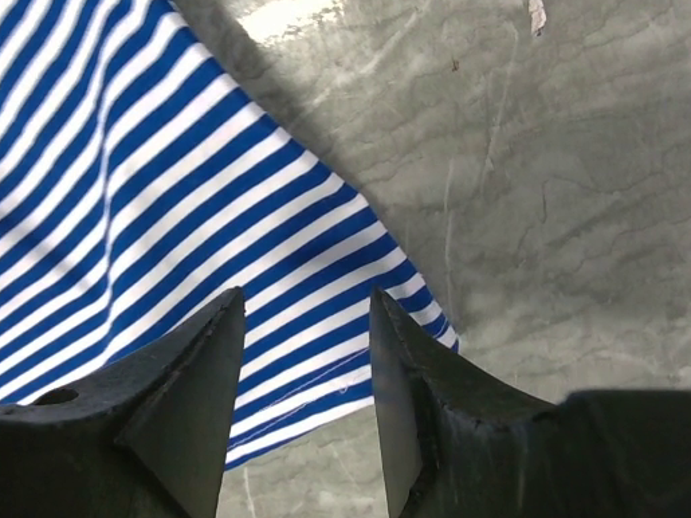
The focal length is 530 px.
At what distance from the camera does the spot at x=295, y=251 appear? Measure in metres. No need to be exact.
0.16
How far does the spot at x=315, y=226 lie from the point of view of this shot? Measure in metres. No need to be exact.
0.15
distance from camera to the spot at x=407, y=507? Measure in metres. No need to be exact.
0.09
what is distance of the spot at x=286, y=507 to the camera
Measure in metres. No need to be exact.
0.22
